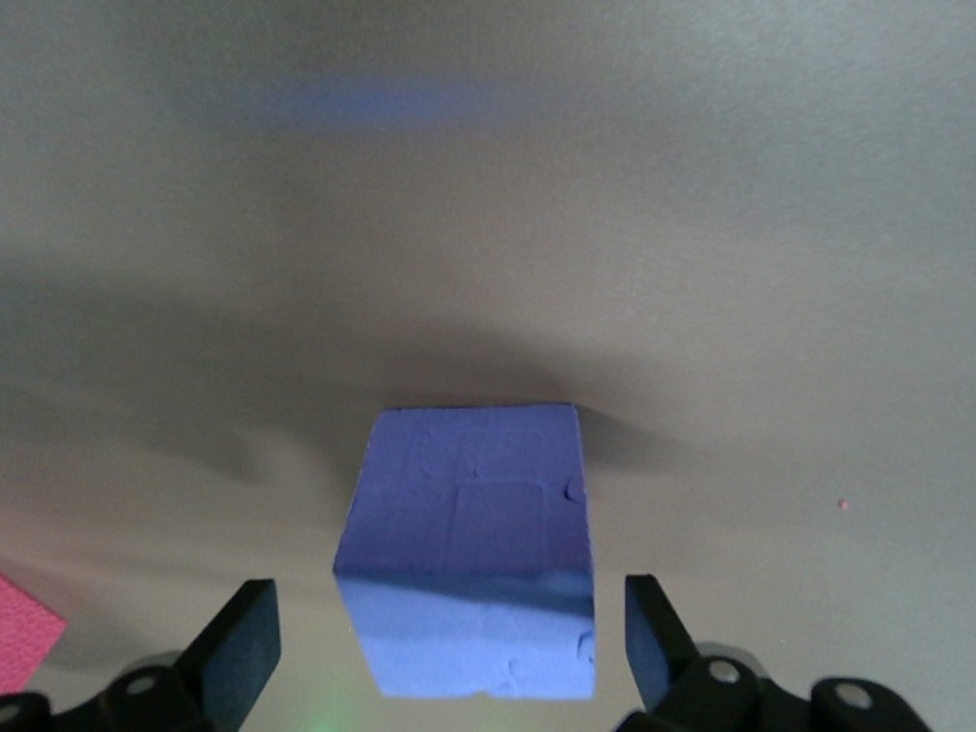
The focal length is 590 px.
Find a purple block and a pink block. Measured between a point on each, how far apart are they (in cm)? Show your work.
Purple block: at (462, 568), depth ≈ 13.0 cm
Pink block: at (32, 629), depth ≈ 24.8 cm
Gap in the image plane ≈ 19.9 cm
Depth gap = 24.8 - 13.0 = 11.8 cm
Total distance = √(gap in the image plane² + depth gap²) = √(19.9² + 11.8²) = 23.1 cm
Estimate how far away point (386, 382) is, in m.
0.17
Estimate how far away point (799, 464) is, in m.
0.18
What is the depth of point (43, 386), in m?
0.18
